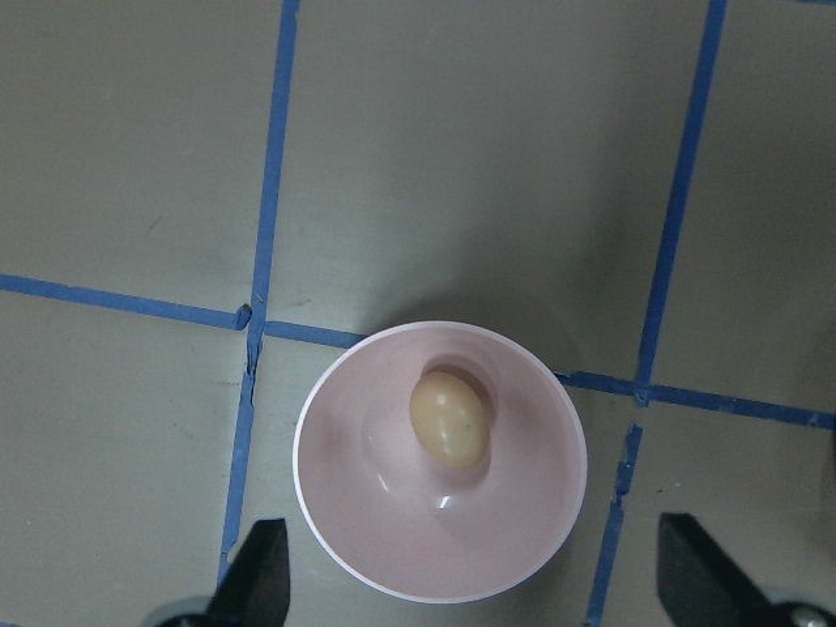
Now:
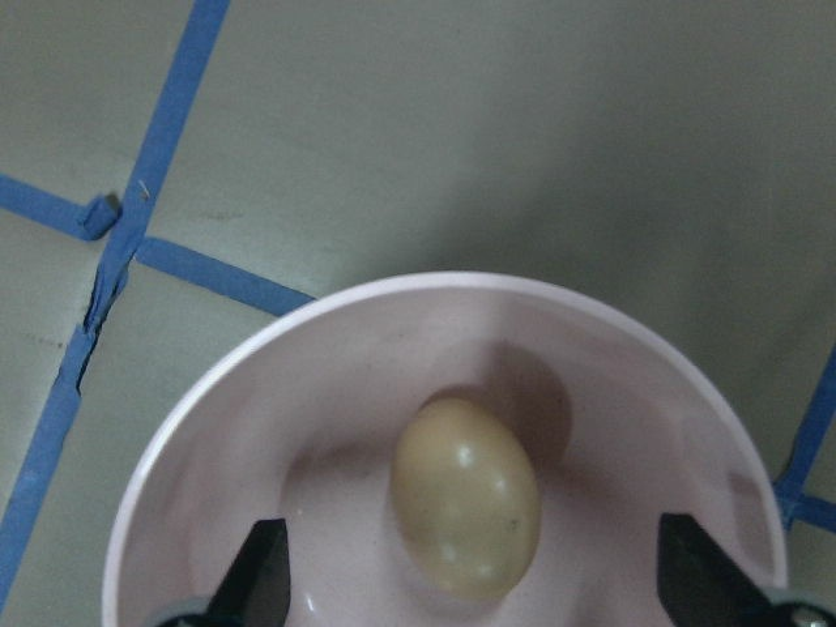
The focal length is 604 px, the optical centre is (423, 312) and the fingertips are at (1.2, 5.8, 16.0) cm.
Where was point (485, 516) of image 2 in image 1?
[457, 427]
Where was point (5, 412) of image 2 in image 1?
[220, 422]
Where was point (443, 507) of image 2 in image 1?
[437, 426]
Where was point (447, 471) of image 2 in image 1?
[435, 409]
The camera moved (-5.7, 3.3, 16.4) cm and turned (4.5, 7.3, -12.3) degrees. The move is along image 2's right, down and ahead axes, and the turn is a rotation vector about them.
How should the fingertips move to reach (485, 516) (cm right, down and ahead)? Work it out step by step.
Same point in image 1: (457, 427)
Lens distortion: small
With the camera's turn undone = (457, 427) rotated by (-4.5, -7.3, 12.3) degrees = (349, 474)
Parallax in x = 349 − 485 = -136 px
Pixels from centre = 349 − 423 = -74 px
Depth = (focal length × move right − pixels from centre × move ahead) ÷ parallax = (604 × (-5.7) − (-74) × 16.4) ÷ (-136) = (-3442.8 − (-1213.6)) ÷ (-136) = -2229.2 ÷ (-136) = 16.4 cm
Right of the camera = (x − centre x) × depth ÷ focal length = (485 − 423) × 16.4 ÷ 604 = 1.7 cm
Down from the camera = (y − centre y) × depth ÷ focal length = (516 − 312) × 16.4 ÷ 604 = 5.5 cm
Offset = (right, down, depth) − fingertips = (1.7, 5.5, 16.4) − (1.2, 5.8, 16.0) = (0.5, -0.3, 0.4) cm
Between the fingers? yes
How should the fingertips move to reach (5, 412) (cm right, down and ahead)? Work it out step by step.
Same point in image 1: (220, 422)
Lens distortion: small
With the camera's turn undone = (220, 422) rotated by (-4.5, -7.3, 12.3) degrees = (101, 421)
Parallax in x = 101 − 5 = 96 px
Pixels from centre = 101 − 423 = -322 px
Depth = (focal length × move right − pixels from centre × move ahead) ÷ parallax = (604 × (-5.7) − (-322) × 16.4) ÷ 96 = (-3442.8 − (-5280.8)) ÷ 96 = 1838 ÷ 96 = 19.1 cm
Right of the camera = (x − centre x) × depth ÷ focal length = (5 − 423) × 19.1 ÷ 604 = -13.2 cm
Down from the camera = (y − centre y) × depth ÷ focal length = (412 − 312) × 19.1 ÷ 604 = 3.2 cm
Offset = (right, down, depth) − fingertips = (-13.2, 3.2, 19.1) − (1.2, 5.8, 16.0) = (-14.4, -2.6, 3.1) cm
Between the fingers? no
